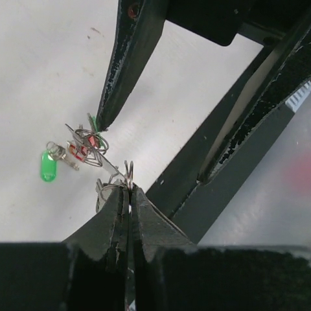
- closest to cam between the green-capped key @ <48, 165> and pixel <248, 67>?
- The green-capped key @ <48, 165>, it seems.
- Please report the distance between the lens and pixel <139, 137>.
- That's 45.9 cm.
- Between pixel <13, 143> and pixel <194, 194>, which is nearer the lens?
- Pixel <13, 143> is nearer the lens.
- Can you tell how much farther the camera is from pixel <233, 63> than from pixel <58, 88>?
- Just about 8.5 cm.
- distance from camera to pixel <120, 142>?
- Pixel <120, 142> sits about 45.0 cm away.
